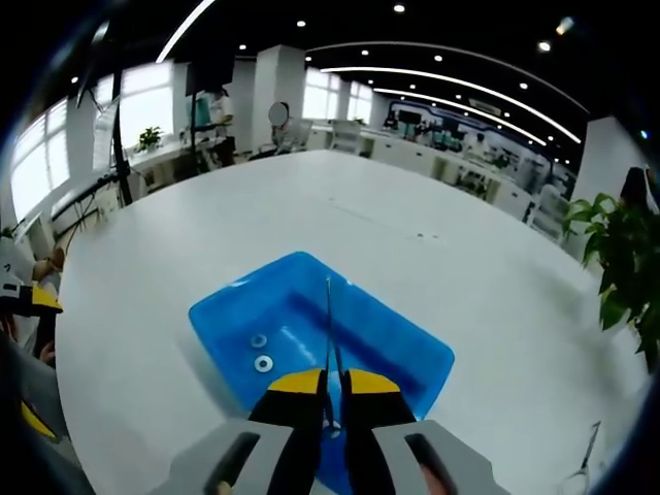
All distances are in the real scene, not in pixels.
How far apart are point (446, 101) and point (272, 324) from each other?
20.411 ft

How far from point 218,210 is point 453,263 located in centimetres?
43.6

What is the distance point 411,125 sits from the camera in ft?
13.755

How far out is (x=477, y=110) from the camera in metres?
3.353

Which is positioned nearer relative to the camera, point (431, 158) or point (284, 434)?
point (284, 434)

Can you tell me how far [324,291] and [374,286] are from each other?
0.082m

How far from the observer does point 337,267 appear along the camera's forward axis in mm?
278

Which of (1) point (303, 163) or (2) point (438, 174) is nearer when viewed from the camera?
(1) point (303, 163)

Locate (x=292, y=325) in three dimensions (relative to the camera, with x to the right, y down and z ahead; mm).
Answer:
(-38, 58, 198)

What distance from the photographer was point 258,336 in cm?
18.3

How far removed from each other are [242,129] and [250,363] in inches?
194.47

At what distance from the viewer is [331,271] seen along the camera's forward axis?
0.613 ft

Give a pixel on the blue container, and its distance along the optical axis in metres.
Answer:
[407, 356], 0.160 metres

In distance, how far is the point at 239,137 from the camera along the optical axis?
148.06 inches

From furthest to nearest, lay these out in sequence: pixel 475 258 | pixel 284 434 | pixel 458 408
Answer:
1. pixel 475 258
2. pixel 458 408
3. pixel 284 434

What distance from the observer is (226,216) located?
363 mm

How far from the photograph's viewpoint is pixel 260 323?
0.193 m

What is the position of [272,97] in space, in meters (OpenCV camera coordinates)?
(-1.046, -2.937, 2.913)
